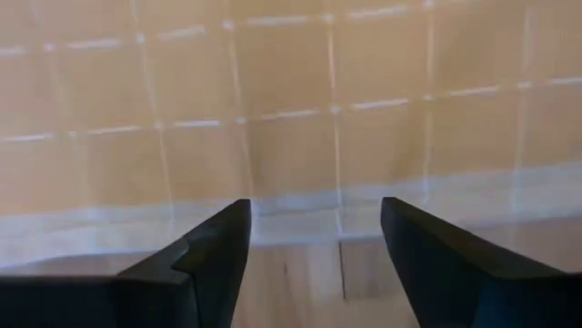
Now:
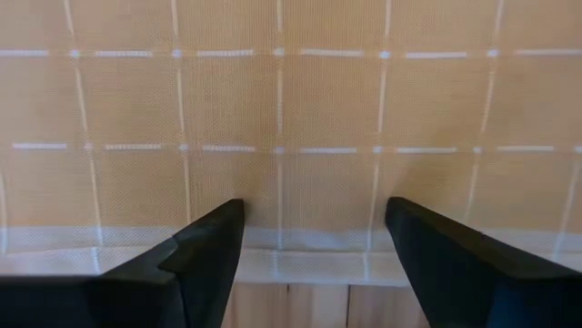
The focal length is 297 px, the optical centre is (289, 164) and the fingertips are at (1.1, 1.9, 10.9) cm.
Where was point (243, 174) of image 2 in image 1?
[214, 145]
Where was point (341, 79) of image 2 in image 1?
[292, 49]
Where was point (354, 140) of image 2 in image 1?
[311, 103]
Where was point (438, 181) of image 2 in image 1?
[396, 133]
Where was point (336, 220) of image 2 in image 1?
[308, 180]
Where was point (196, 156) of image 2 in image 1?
[170, 133]
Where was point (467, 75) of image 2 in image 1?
[408, 30]
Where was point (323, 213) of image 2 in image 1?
[294, 176]
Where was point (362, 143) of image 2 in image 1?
[319, 105]
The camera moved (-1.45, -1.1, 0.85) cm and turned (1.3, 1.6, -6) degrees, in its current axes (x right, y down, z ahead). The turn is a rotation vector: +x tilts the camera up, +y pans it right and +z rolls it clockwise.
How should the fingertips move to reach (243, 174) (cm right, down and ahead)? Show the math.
Match in image 1: (214, 145)
Lens distortion: small
With the camera's turn undone = (214, 145) rotated by (-1.3, -1.6, 6) degrees = (207, 143)
Shift in x = 207 - 243 = -36 px
Pixels from centre = 207 - 289 = -82 px
Depth = (focal length × move right - pixels from centre × move ahead) / shift = (297 × (-1.45) - (-82) × 0.85) / (-36) = (-430.65 - (-69.7)) / (-36) = -360.95 / (-36) = 10.0 cm
Right of the camera = (x - centre x) × depth / focal length = (243 - 289) × 10.0 / 297 = -1.5 cm
Down from the camera = (y - centre y) × depth / focal length = (174 - 164) × 10.0 / 297 = 0.3 cm
Offset = (right, down, depth) - fingertips = (-1.5, 0.3, 10.0) - (1.1, 1.9, 10.9) = (-2.6, -1.6, -0.9) cm
Between the fingers? maybe
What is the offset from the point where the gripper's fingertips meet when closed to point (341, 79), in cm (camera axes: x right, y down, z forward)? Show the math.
Match in image 1: (292, 49)
Lens distortion: small
With the camera's turn undone = (292, 49) rotated by (-1.3, -1.6, 6) degrees = (295, 57)
Shift in x = 295 - 341 = -46 px
Pixels from centre = 295 - 289 = 6 px
Depth = (focal length × move right - pixels from centre × move ahead) / shift = (297 × (-1.45) - 6 × 0.85) / (-46) = (-430.65 - 5.1) / (-46) = -435.75 / (-46) = 9.5 cm
Right of the camera = (x - centre x) × depth / focal length = (341 - 289) × 9.5 / 297 = 1.7 cm
Down from the camera = (y - centre y) × depth / focal length = (79 - 164) × 9.5 / 297 = -2.7 cm
Offset = (right, down, depth) - fingertips = (1.7, -2.7, 9.5) - (1.1, 1.9, 10.9) = (0.6, -4.6, -1.4) cm
Between the fingers? no
